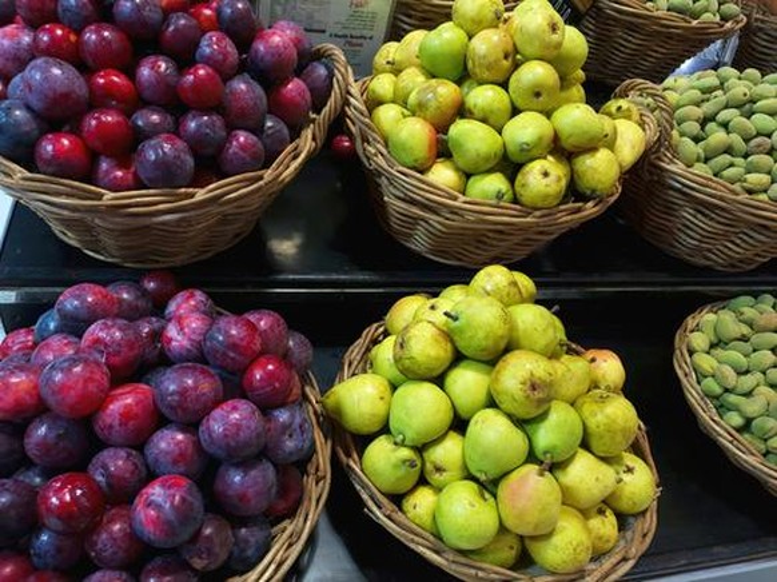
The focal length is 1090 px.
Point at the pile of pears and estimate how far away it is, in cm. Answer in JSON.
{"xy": [495, 427], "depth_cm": 103.7}
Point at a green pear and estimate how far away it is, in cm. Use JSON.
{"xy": [493, 445], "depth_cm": 103.1}
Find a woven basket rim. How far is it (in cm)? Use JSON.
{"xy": [450, 196], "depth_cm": 115.9}
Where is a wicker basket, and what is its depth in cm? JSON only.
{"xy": [455, 211], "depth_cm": 116.0}
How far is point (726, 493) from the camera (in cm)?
131.2
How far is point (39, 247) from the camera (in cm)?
122.0
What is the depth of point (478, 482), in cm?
107.5
